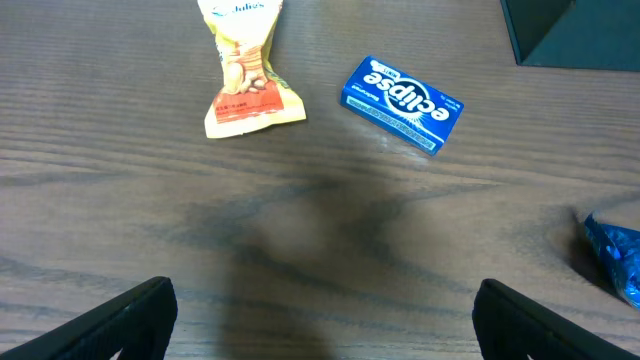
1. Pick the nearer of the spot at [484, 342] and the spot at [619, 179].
The spot at [484, 342]
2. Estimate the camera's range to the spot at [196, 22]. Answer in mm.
~265mm
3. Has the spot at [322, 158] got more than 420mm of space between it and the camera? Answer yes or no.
No
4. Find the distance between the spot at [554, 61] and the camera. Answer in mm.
~253mm
